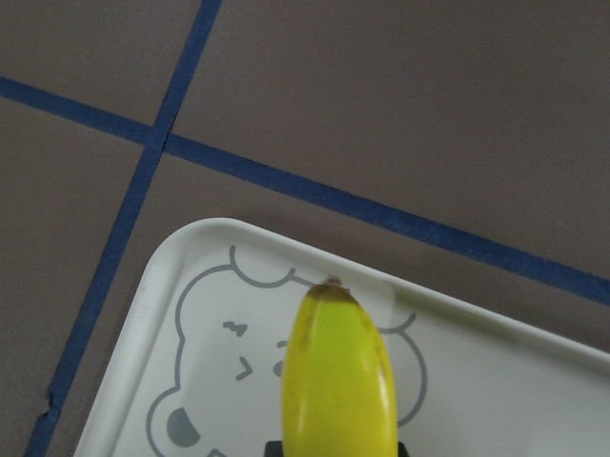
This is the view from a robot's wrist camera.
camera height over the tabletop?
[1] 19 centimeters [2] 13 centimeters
[1]
